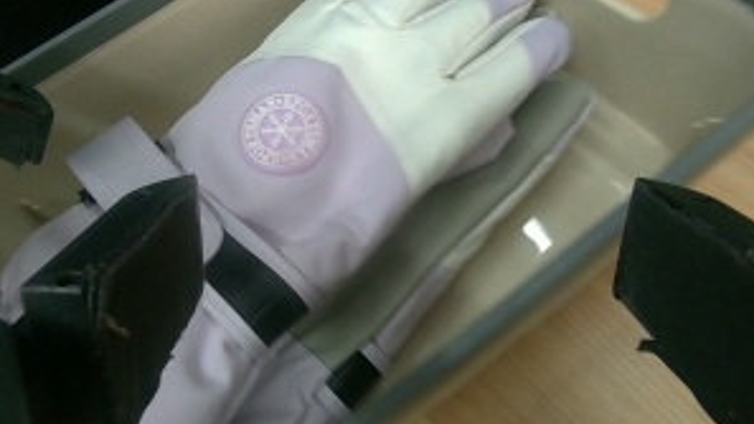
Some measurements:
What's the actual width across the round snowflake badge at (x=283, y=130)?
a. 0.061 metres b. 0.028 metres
b. 0.028 metres
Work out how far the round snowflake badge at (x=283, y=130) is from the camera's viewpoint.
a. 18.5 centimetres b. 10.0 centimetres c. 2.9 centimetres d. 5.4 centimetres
a. 18.5 centimetres
